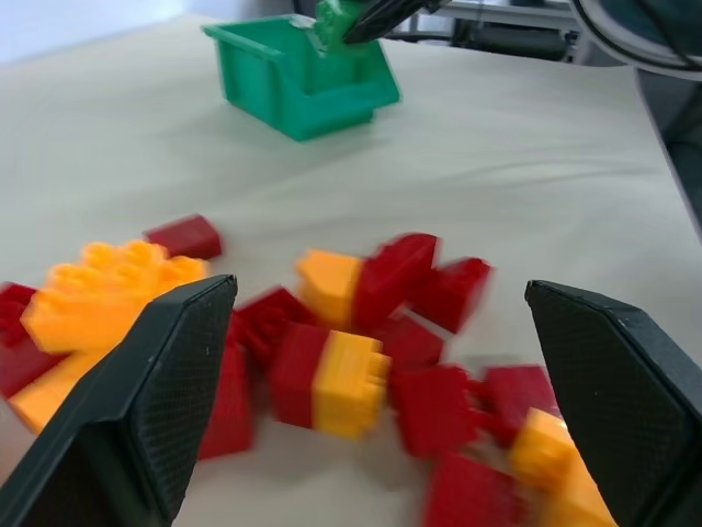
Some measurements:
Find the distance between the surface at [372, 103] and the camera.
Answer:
Approx. 15.6 in
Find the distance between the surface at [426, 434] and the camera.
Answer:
Approx. 6.2 in
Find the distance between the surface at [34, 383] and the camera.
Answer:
Approx. 6.5 in
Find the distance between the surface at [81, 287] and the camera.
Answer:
Approx. 6.6 in
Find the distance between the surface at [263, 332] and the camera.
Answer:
Approx. 7.2 in
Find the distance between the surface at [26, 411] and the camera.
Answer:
Approx. 6.1 in
